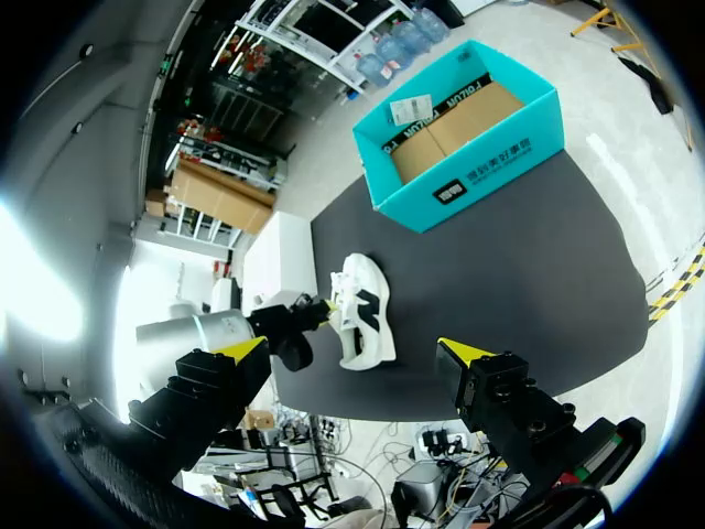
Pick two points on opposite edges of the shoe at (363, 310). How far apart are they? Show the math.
Actual size ≈ 10.9 cm
Opposite edges: (339, 313), (386, 309)
Size in the image = √((386 − 339)² + (313 − 309)²) = 47 px
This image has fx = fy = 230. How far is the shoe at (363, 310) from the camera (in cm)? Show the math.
Depth = focal length × actual size ÷ size in the image = 230 × 10.9 ÷ 47 = 53.3 cm
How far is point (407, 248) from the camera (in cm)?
53.7
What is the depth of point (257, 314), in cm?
34.8
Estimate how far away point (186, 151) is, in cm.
243.8
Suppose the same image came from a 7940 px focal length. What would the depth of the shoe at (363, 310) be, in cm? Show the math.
Depth = focal length × actual size ÷ size in the image = 7940 × 10.9 ÷ 47 = 1841.4 cm
